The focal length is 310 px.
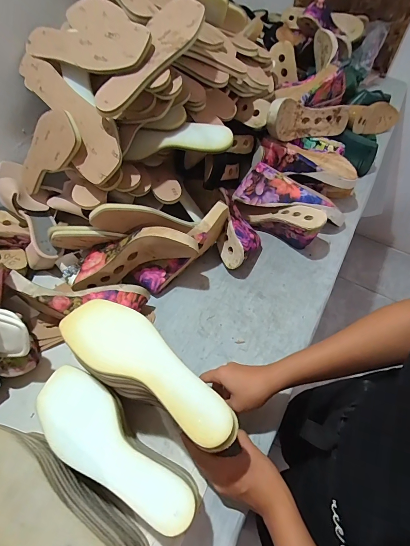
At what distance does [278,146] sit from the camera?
0.670 metres

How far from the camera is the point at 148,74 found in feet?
1.473

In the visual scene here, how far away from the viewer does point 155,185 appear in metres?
0.587

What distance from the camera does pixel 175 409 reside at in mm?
345

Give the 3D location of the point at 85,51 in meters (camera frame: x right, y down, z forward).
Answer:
(-0.186, -0.345, 0.482)

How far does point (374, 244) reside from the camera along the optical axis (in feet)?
5.177

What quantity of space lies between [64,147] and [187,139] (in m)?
0.196

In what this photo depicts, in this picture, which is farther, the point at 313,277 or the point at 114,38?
the point at 313,277

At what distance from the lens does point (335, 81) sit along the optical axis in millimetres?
696

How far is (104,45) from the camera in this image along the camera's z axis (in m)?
0.474

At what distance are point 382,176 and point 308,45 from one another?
2.120 ft

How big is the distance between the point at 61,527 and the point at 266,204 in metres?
0.582

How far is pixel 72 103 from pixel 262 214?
405 mm

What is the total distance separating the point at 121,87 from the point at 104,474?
51.4 centimetres

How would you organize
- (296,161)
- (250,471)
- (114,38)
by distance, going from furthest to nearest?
(296,161) → (114,38) → (250,471)

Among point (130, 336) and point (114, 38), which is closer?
point (130, 336)

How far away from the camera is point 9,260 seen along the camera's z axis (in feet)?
2.073

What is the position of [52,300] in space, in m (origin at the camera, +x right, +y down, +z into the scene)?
(-0.249, 0.045, 0.523)

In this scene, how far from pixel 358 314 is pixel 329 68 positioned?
1.108 m

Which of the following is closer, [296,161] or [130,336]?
[130,336]

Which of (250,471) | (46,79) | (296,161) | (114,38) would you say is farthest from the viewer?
(296,161)

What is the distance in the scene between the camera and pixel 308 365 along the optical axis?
39.5 cm

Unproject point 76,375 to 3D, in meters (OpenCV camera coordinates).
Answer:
(-0.170, 0.137, 0.424)
